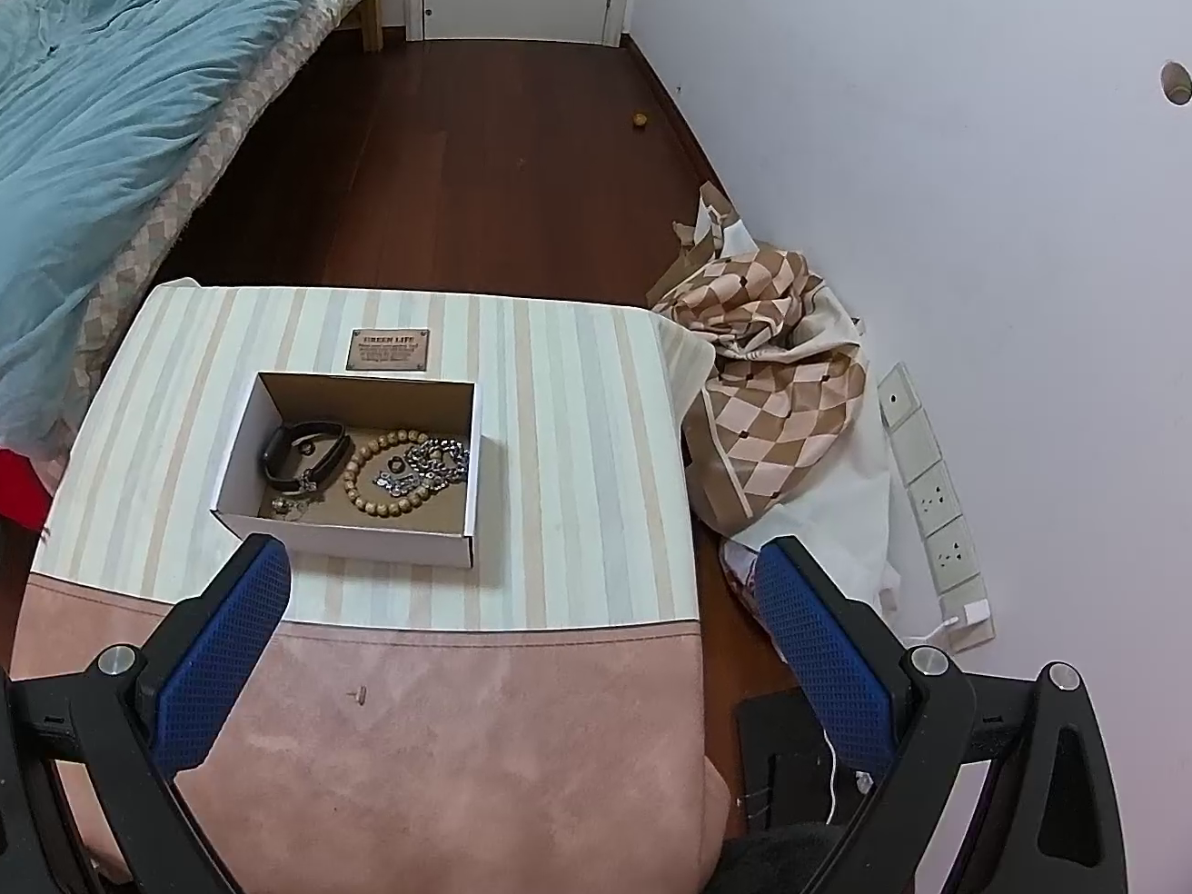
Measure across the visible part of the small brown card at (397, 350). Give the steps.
Real span ≈ 7.4 cm
Opposite edges: (349, 350), (427, 350)
Span in the image = 427 - 349 = 78 px
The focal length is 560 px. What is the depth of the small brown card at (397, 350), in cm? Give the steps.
Depth = focal length * real span / span in the image = 560 * 7.4 / 78 = 53.1 cm
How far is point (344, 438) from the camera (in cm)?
43.0
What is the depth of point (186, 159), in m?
0.674
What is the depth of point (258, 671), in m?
0.329
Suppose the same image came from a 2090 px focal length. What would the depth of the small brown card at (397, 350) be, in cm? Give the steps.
Depth = focal length * real span / span in the image = 2090 * 7.4 / 78 = 198.3 cm
